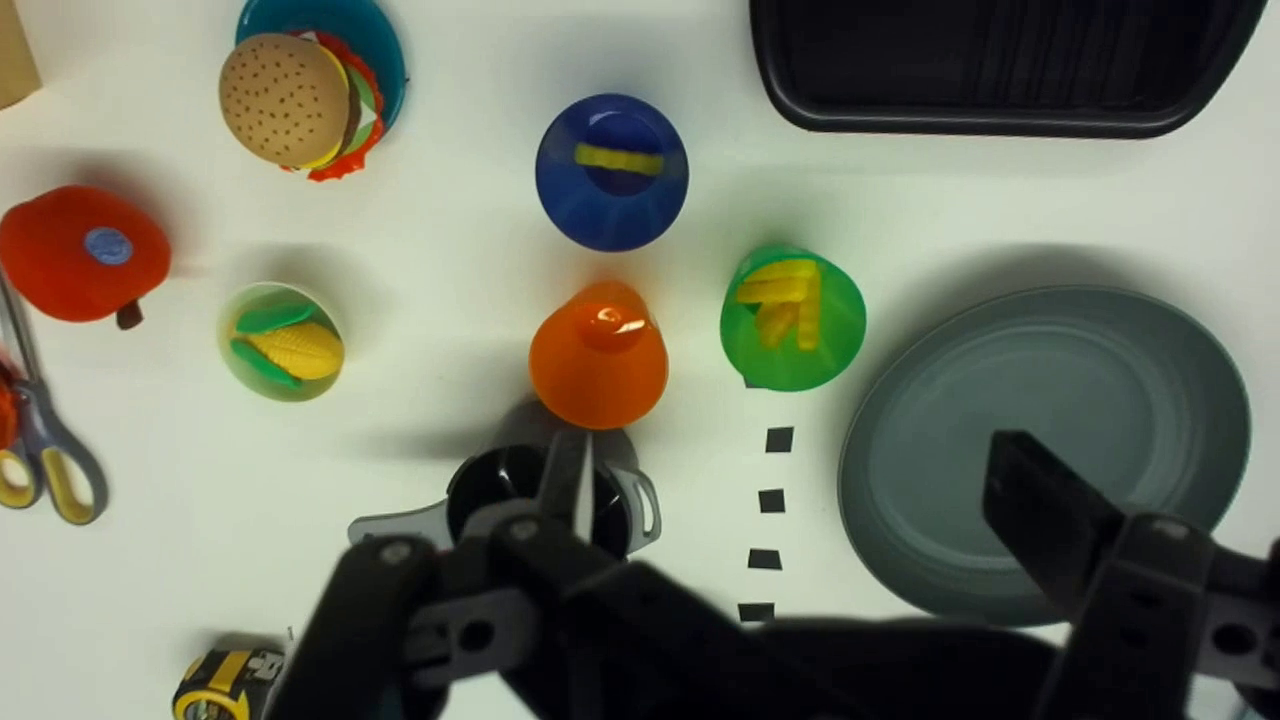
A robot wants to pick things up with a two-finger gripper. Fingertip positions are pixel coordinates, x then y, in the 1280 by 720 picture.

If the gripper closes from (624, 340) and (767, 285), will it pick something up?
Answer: No

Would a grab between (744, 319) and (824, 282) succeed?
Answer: No

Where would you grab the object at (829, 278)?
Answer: [[713, 331], [862, 281]]

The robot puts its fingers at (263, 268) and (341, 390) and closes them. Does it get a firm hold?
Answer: Yes

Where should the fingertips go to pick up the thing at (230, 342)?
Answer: [[239, 281], [340, 389]]

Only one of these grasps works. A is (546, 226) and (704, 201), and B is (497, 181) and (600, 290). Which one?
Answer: A

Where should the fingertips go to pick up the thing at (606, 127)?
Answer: [[557, 109], [695, 188]]

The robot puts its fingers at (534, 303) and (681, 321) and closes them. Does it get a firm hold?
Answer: Yes

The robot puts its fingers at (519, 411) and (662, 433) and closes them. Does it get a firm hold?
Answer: No

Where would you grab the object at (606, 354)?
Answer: [[527, 350], [674, 378]]

